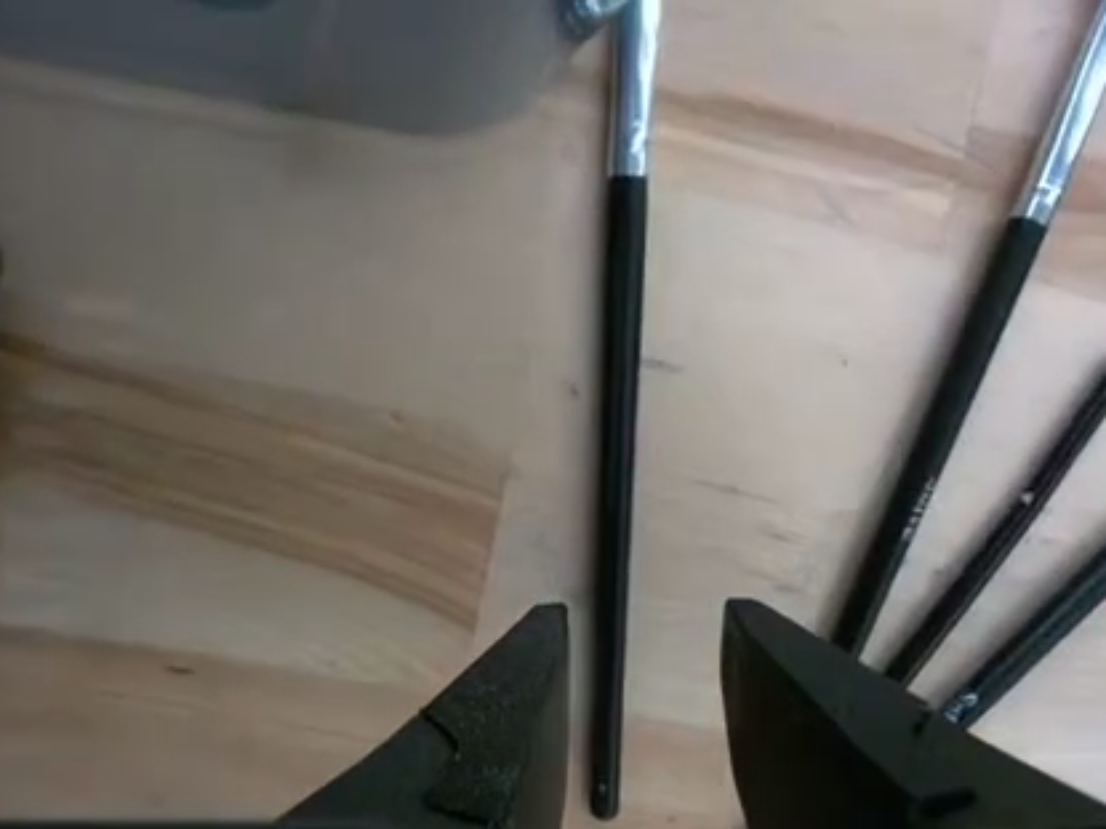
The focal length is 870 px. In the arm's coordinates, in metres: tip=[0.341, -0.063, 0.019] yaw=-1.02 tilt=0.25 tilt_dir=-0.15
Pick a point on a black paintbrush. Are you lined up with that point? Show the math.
Black paintbrush: at (619, 427)
Where the gripper would land: (597, 570)
Offset right in the image ≈ 0.004 m
Offset up in the image ≈ 0.023 m
Image right, in the arm's axes = (cos(yaw), sin(yaw)) = (cos(-1.02), sin(-1.02)) = (0.523, -0.852)
Image up, in the arm's axes = (-sin(yaw), cos(yaw)) = (0.852, 0.523)
Move = offset right * image right + offset up * image up = 0.004 * (0.523, -0.852) + 0.023 * (0.852, 0.523) = (0.022, 0.009) m
Target = tip + move = (0.341, -0.063) + (0.022, 0.009) = (0.363, -0.054) m
Distance to move = sqrt(0.022^2 + 0.009^2) = 0.024 m
Lined up (within 0.02 m)? 0.024 >= 0.02, so no
